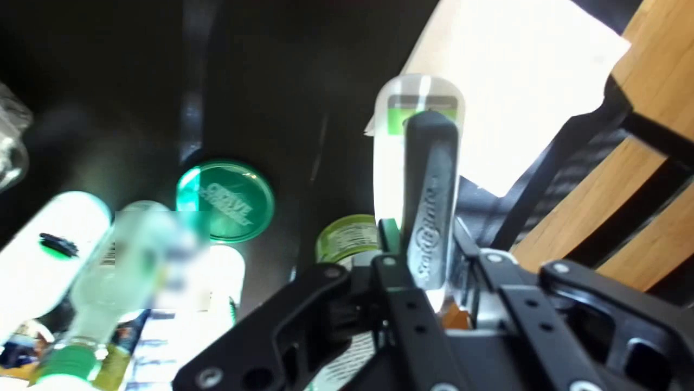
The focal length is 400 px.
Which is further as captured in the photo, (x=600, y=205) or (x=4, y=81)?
(x=600, y=205)

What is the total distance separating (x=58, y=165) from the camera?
13.04 inches

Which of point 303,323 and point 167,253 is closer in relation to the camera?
point 303,323

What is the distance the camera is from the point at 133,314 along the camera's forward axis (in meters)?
0.284

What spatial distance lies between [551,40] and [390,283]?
11.86 inches

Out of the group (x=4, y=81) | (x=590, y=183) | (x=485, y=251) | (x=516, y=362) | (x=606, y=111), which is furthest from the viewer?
(x=590, y=183)

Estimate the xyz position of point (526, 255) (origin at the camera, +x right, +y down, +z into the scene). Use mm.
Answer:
(675, 222, 1524)

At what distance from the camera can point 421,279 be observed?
0.486 feet

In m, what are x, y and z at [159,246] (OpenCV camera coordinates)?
(-0.154, 0.040, 0.323)

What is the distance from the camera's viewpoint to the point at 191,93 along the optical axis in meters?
0.313

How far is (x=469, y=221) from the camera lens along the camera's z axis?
0.419 metres

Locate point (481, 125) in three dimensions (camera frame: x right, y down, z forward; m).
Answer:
(0.118, -0.065, 0.357)

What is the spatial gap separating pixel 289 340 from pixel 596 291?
3.27 inches

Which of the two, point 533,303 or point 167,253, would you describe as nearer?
point 533,303

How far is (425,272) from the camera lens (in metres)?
0.148

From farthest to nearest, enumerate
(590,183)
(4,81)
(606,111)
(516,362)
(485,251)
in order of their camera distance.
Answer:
(590,183), (606,111), (4,81), (485,251), (516,362)

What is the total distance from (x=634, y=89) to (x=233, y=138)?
4.275 feet

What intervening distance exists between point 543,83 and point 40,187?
440 mm

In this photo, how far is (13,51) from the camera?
283 millimetres

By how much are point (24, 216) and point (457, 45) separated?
0.400 metres

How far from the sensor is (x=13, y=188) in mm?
337

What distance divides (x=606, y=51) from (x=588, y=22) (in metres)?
0.033

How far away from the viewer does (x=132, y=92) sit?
30.7 cm
